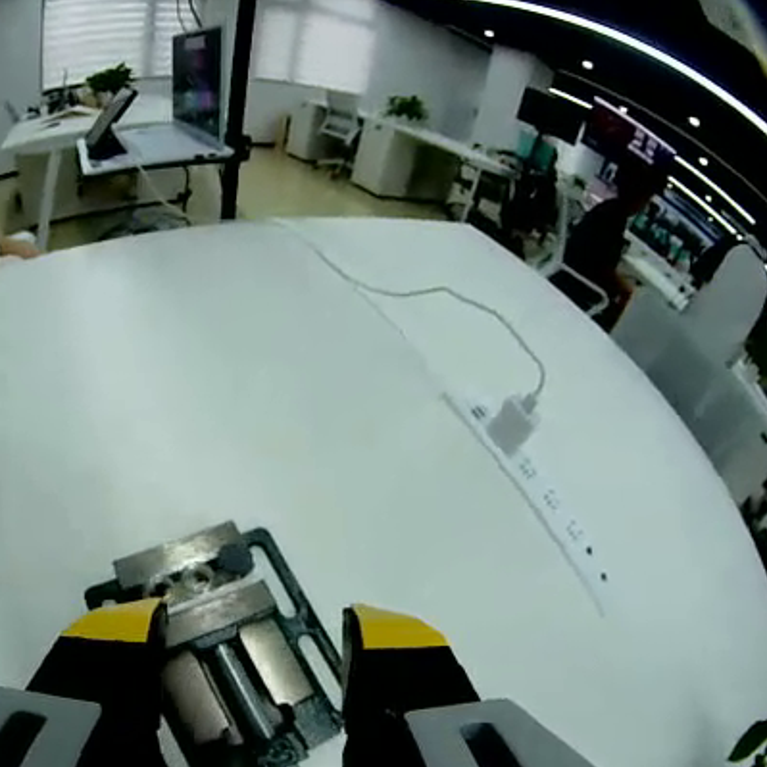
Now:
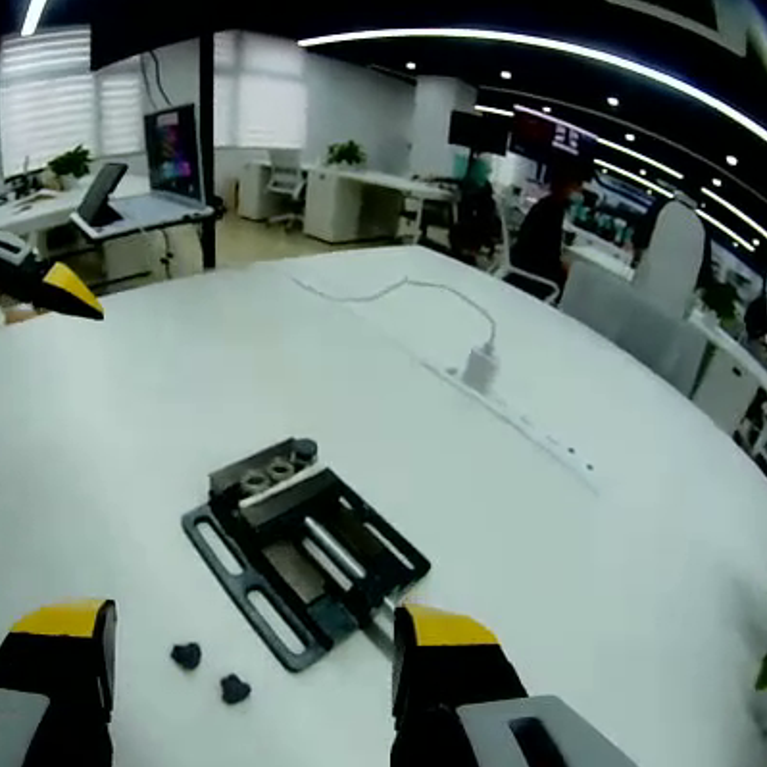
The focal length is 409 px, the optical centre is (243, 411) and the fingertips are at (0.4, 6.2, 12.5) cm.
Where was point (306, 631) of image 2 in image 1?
[199, 764]
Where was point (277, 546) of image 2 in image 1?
[183, 671]
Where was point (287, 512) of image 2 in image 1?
[199, 636]
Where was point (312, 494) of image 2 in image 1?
[234, 619]
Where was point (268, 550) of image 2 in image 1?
[170, 676]
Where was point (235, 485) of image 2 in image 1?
[141, 585]
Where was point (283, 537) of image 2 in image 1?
[190, 659]
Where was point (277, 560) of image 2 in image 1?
[178, 689]
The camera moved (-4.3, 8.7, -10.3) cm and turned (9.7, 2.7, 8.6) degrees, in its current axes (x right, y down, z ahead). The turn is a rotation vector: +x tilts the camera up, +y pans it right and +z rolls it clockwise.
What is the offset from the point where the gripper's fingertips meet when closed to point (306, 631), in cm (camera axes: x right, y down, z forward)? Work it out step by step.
Match in image 1: (199, 764)
Lens distortion: too large to triangulate
Estimated depth ≈ 23.7 cm
Right of the camera ≈ 4.1 cm
Down from the camera ≈ 14.3 cm
Offset = (right, down, depth) − fingertips = (4.1, 14.3, 23.7) − (0.4, 6.2, 12.5) = (3.7, 8.1, 11.2) cm
If I closed now, would that point be between the fingertips? no
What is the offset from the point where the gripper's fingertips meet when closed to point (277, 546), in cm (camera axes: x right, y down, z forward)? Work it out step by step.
Match in image 1: (183, 671)
Lens distortion: too large to triangulate
Estimated depth ≈ 27.1 cm
Right of the camera ≈ 2.3 cm
Down from the camera ≈ 9.3 cm
Offset = (right, down, depth) − fingertips = (2.3, 9.3, 27.1) − (0.4, 6.2, 12.5) = (1.9, 3.1, 14.6) cm
If I closed now, would that point be between the fingertips? no
